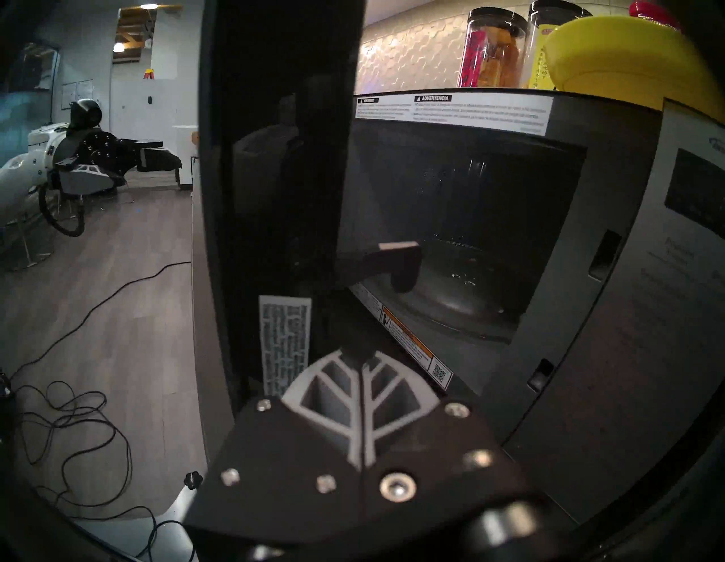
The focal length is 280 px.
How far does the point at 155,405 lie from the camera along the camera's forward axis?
1063mm

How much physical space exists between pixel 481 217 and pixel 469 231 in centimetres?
4.3

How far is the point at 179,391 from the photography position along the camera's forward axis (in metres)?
1.16

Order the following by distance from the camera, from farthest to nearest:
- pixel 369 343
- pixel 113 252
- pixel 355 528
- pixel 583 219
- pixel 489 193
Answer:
pixel 113 252 → pixel 489 193 → pixel 369 343 → pixel 583 219 → pixel 355 528

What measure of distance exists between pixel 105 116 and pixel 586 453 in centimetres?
546.1

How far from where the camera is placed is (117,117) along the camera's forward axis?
3274 mm

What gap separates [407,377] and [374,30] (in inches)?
46.98

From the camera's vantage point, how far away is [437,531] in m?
0.04

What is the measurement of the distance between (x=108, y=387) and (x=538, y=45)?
1809 mm

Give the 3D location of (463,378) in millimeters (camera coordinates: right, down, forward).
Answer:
(107, 106, 271)

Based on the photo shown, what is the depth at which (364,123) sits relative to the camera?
37.1cm

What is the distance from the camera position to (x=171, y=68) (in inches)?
131.50

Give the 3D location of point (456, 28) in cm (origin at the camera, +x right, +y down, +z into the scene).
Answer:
(24.5, -61.6, 58.7)

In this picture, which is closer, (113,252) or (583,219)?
(583,219)

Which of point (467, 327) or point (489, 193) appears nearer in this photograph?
point (467, 327)

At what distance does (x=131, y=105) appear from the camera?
331.9cm

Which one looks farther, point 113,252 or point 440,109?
point 113,252

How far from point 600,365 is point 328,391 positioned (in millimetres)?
151

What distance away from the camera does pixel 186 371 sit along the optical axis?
126.1 cm

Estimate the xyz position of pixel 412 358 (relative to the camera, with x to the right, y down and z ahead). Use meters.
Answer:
(0.067, 0.105, 0.339)

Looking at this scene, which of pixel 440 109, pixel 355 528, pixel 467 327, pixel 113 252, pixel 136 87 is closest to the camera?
pixel 355 528

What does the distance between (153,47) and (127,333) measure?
4353mm

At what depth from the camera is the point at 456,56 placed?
60.8cm
